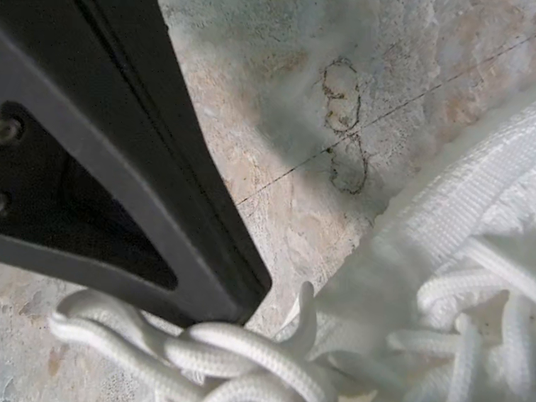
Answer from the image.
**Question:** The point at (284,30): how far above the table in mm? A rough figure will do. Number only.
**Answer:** 0

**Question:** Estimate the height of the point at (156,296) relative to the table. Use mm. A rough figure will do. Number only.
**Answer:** 80

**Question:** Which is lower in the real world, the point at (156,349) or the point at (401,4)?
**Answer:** point at (401,4)

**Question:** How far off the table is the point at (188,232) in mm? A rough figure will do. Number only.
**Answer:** 87

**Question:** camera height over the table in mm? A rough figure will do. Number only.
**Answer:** 164

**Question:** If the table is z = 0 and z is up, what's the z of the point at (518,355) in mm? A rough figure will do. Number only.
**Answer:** 54

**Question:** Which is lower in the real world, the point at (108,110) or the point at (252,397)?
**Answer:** point at (252,397)

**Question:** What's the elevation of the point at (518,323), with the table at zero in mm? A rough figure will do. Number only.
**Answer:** 53

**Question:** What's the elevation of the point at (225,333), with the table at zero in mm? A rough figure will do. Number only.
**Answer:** 74

